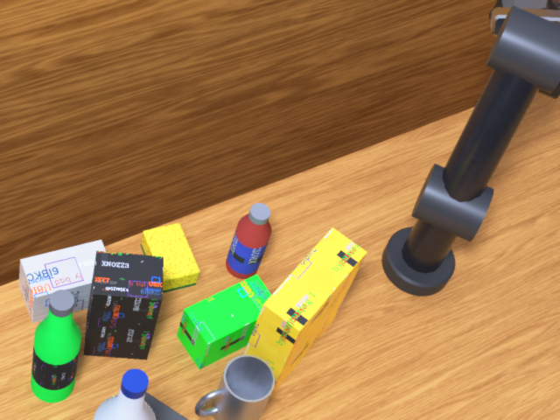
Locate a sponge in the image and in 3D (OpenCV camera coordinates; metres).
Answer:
[174,255], at (-0.158, 0.067, 1.702)

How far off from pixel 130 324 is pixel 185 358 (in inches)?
5.32

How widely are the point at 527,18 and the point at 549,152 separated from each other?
23.17 inches

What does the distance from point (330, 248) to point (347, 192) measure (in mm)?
341

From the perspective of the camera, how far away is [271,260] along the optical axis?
1782 millimetres

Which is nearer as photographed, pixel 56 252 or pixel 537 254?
pixel 56 252

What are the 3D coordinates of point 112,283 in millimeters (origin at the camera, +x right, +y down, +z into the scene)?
(-220, 96, 1497)

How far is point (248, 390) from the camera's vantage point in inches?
64.38

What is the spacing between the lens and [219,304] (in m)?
1.623

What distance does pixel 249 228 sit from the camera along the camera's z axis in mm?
1659

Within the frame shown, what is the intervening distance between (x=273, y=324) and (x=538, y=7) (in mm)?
830

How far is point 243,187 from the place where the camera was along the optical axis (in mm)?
2599

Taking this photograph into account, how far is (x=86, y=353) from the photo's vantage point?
63.67 inches

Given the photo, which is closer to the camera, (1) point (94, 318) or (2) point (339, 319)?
(1) point (94, 318)

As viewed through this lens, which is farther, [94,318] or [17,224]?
[17,224]

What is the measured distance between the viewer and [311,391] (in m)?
1.665

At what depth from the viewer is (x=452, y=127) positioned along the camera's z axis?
2026 millimetres

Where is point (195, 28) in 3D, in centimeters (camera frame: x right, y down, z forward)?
(-14.9, -32.0, 200.6)
